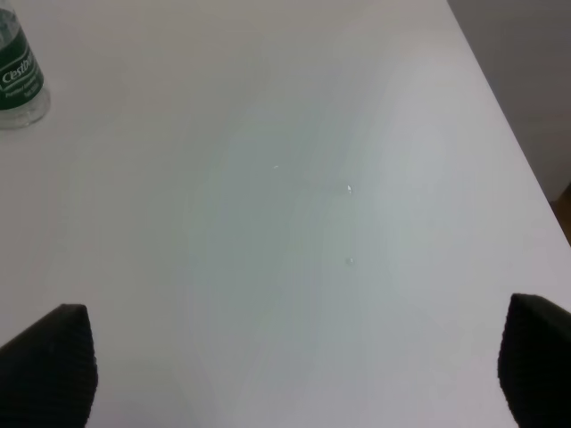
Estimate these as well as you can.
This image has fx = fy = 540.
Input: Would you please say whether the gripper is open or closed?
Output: The gripper is open.
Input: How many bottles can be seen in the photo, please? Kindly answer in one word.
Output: One
Input: vertical gripper-frame offset to the green-labelled bottle @ 18,80 (cm)?
Output: up by 1.5 centimeters
Input: Is the green-labelled bottle @ 18,80 leftward or rightward of the gripper?
Output: left
Input: Measured only along the gripper's pointing direction, how far away from the fingertips is the green-labelled bottle @ 18,80 (cm)?
Output: about 28.2 centimeters
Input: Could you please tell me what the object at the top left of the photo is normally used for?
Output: It is normally used for holding a drink.
